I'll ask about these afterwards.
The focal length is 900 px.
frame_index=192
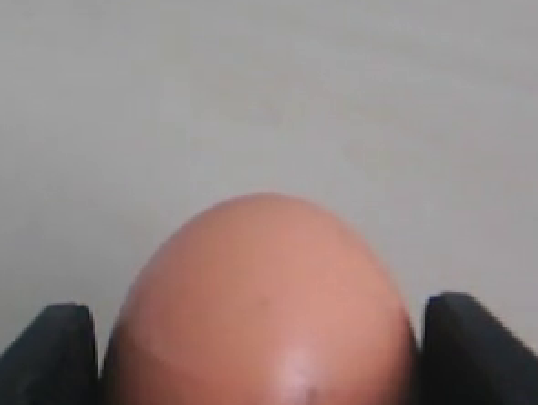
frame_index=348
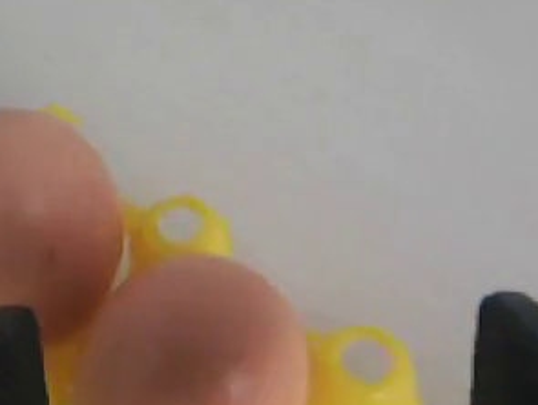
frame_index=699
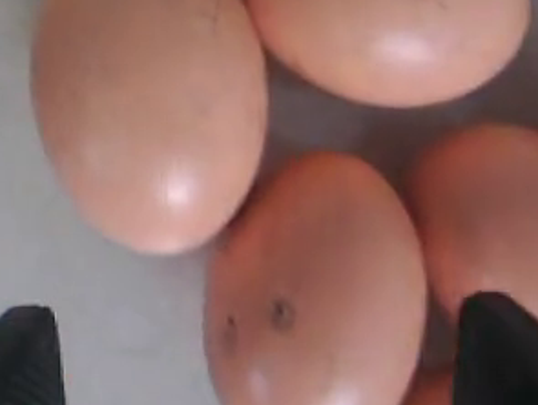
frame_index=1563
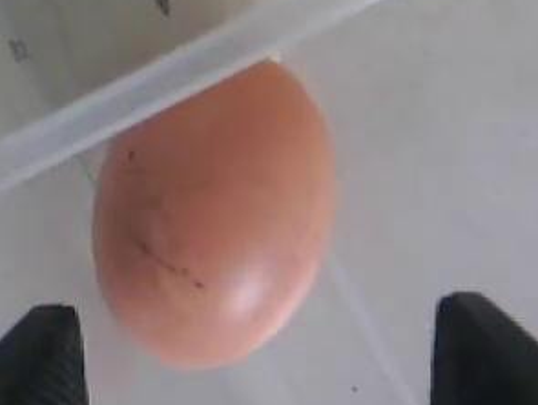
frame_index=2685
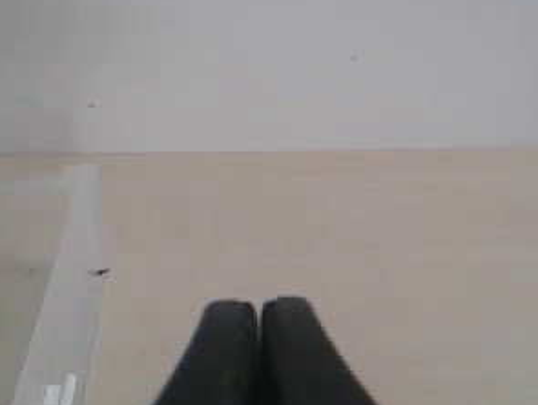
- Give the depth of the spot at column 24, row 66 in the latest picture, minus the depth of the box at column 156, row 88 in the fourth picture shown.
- 48.5 cm
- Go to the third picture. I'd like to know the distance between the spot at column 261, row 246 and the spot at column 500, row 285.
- 4.6 cm
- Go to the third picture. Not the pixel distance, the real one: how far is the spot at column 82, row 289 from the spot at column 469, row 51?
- 9.3 cm
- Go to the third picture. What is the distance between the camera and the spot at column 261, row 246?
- 15.9 cm
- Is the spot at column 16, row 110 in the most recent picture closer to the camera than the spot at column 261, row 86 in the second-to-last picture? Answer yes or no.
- No
